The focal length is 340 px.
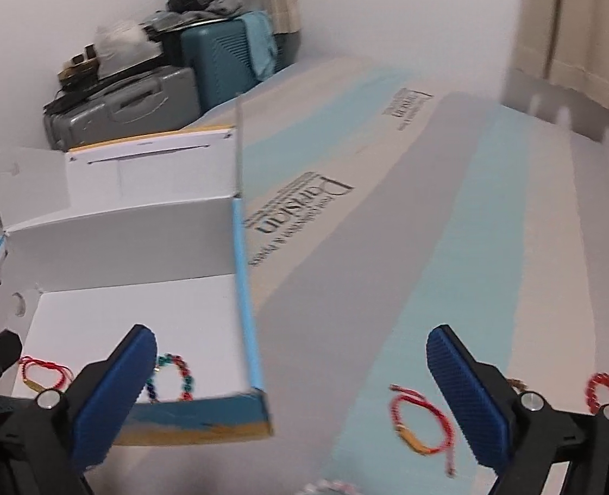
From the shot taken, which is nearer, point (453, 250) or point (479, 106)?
point (453, 250)

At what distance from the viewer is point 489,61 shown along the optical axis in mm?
861

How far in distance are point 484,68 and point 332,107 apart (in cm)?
57.0

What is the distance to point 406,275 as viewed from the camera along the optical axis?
434 millimetres

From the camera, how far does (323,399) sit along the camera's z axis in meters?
0.308

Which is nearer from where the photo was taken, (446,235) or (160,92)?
(446,235)

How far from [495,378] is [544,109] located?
3.937ft

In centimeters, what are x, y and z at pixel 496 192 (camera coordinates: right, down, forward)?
(39.0, -10.8, 59.3)

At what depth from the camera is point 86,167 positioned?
51.2 cm

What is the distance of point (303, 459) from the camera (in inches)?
10.33

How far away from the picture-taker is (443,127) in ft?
2.600

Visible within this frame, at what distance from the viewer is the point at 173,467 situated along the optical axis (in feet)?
0.816

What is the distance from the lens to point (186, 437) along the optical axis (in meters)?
0.249

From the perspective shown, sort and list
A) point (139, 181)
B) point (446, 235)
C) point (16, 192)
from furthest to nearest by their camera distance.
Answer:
point (139, 181) > point (446, 235) > point (16, 192)

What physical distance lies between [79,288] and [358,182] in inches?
19.83

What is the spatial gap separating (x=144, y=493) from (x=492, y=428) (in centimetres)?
31.6

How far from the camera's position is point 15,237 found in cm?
31.7

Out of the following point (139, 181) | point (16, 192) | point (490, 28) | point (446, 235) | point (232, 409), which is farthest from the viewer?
point (490, 28)

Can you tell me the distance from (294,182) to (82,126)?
54.0 centimetres

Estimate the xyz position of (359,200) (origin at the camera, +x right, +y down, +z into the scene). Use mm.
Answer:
(94, -80, 566)

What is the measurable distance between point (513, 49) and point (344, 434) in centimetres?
115.3

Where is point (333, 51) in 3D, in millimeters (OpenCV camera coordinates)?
(115, -746, 1122)
